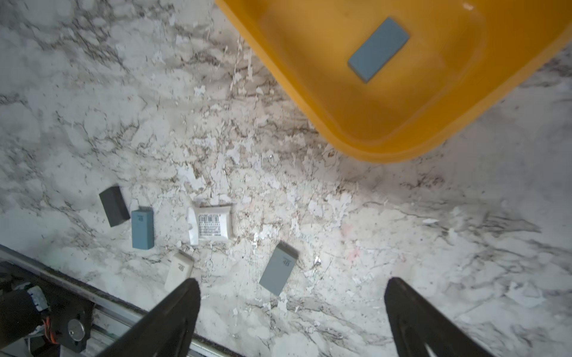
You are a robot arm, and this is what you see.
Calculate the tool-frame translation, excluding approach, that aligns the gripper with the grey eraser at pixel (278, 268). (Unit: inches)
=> 0.4in left / 3.3in down.
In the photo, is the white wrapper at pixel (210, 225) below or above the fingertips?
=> Above.
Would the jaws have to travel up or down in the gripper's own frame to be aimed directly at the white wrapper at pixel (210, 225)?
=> Down.
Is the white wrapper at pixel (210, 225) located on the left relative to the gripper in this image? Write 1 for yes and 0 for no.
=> 1
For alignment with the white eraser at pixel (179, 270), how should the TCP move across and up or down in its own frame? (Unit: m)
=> 0.129m left / 0.110m down.
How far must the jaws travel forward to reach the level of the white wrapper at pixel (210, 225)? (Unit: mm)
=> About 113mm.
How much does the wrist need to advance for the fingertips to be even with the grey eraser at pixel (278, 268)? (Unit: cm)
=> About 8.3cm.
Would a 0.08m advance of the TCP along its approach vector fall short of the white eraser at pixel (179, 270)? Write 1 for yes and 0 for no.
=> 1
